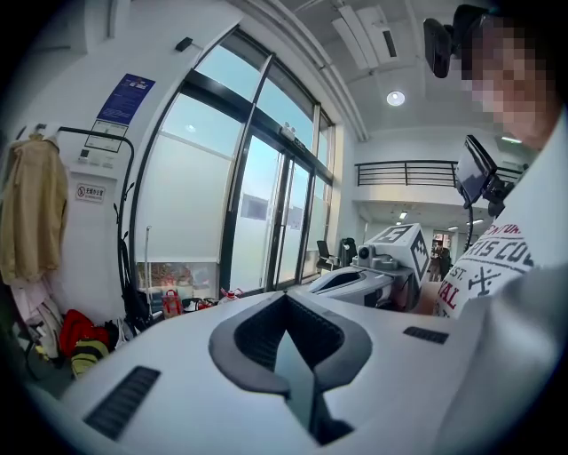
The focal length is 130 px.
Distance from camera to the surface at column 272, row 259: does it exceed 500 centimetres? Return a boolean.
false
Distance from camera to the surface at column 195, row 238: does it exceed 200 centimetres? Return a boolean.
false
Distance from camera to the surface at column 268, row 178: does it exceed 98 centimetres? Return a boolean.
true
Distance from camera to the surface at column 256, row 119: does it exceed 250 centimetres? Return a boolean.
false
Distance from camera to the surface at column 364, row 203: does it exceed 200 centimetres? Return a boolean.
true
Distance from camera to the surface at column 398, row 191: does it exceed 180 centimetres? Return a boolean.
true
